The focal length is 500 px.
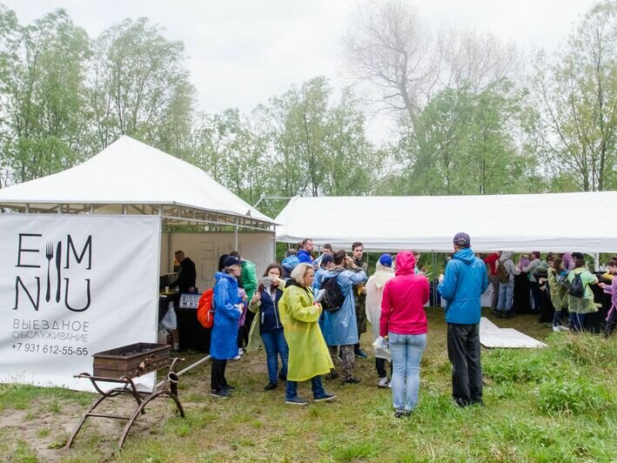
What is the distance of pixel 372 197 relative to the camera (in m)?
13.2

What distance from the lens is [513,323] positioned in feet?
36.8

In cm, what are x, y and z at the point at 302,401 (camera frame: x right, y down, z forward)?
(-6, 174, 509)

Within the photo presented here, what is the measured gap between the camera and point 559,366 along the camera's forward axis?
598 cm

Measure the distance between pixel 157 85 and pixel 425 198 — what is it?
13734 millimetres

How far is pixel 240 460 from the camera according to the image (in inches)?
149

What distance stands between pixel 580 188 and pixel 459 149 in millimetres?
4605

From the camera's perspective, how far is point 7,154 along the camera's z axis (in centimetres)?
1663

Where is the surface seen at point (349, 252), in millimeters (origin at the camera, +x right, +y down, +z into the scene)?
(940, 489, 11412)

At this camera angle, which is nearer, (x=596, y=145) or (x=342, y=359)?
(x=342, y=359)

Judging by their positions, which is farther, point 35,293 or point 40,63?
point 40,63

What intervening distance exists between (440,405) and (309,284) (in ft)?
5.52

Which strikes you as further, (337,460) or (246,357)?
(246,357)

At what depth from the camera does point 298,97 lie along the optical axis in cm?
1995

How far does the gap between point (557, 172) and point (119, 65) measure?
58.6ft

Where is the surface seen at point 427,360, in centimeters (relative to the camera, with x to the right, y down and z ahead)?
(162, 176, 675)

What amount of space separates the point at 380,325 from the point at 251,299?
7.04 ft

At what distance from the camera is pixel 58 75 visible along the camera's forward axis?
17492 mm

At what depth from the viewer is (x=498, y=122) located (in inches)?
729

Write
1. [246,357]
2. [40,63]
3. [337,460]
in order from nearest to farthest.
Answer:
[337,460]
[246,357]
[40,63]

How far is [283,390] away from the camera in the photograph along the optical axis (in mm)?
5730

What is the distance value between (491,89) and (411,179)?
4818 mm

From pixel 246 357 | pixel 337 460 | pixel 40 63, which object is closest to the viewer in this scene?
pixel 337 460
